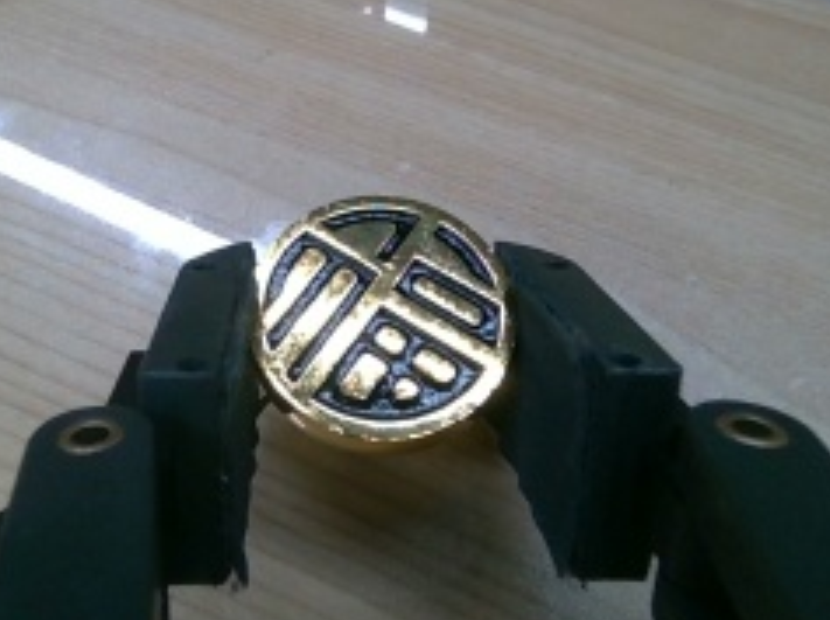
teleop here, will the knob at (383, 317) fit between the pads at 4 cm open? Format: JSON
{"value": true}
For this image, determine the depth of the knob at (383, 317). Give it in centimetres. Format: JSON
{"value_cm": 8.6}
